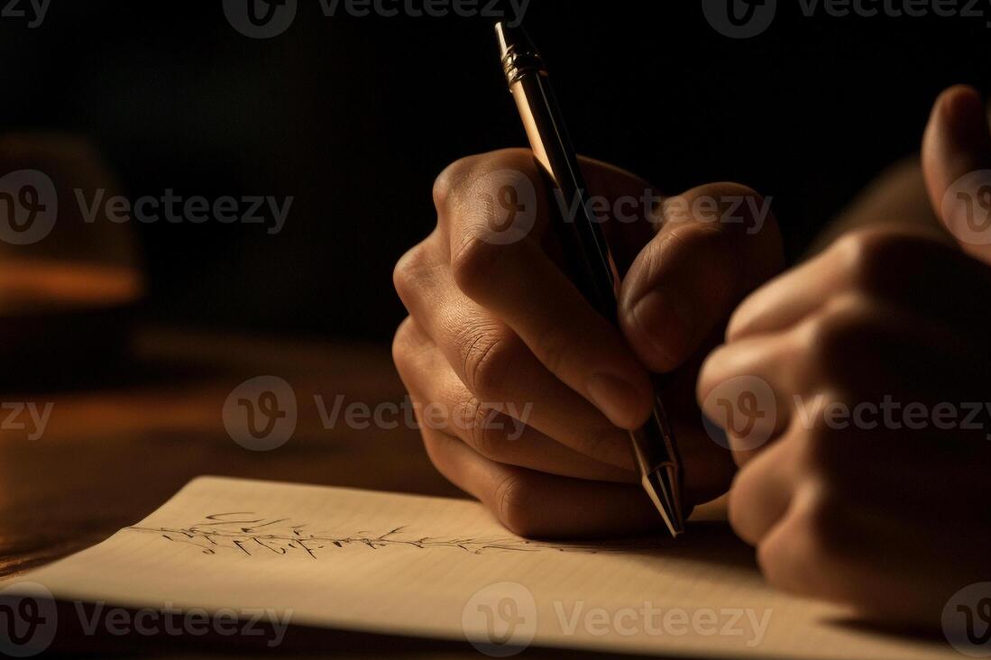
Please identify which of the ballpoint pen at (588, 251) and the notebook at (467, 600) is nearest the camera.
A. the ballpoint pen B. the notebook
B
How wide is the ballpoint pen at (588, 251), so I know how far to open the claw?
9 millimetres
